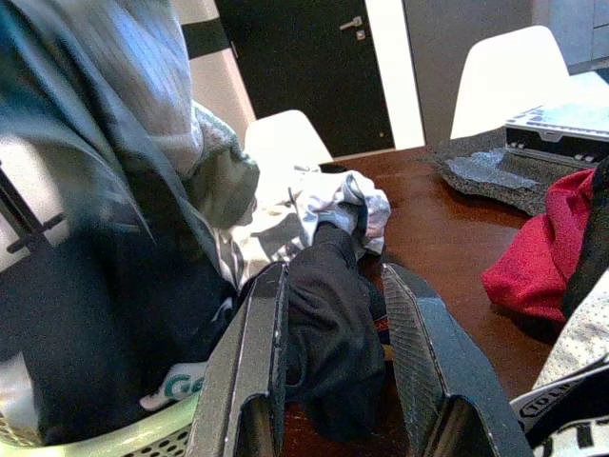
does the black cloth @ (328, 332) exceed 10 inches in distance from the camera
Answer:
No.
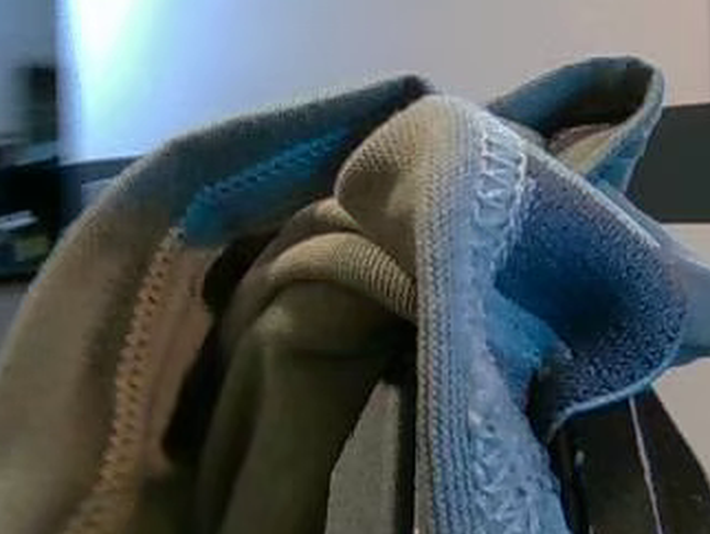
does the garment @ (392, 284) exceed 2 inches in distance from the camera
Answer:
Yes.
